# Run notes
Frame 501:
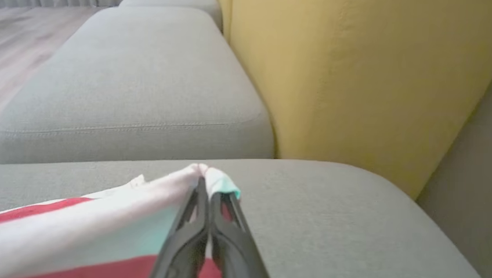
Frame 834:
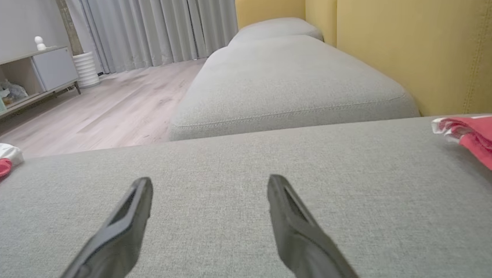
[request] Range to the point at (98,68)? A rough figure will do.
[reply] 3856 mm
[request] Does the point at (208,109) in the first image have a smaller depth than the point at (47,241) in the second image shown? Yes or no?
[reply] no
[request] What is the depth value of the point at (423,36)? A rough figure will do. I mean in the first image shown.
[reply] 448 mm
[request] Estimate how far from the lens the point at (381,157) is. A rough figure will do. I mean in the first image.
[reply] 561 mm
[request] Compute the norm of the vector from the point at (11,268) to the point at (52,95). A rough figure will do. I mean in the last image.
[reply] 3390 mm
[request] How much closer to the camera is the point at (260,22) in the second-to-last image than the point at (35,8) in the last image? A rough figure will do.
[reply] 1943 mm
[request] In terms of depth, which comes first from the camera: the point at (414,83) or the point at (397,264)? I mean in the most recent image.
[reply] the point at (397,264)
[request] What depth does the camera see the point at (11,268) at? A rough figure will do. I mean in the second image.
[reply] 227 mm
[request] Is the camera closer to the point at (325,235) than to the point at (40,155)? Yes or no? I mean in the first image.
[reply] yes
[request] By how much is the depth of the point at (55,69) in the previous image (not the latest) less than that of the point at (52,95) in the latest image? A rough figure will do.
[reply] 2304 mm
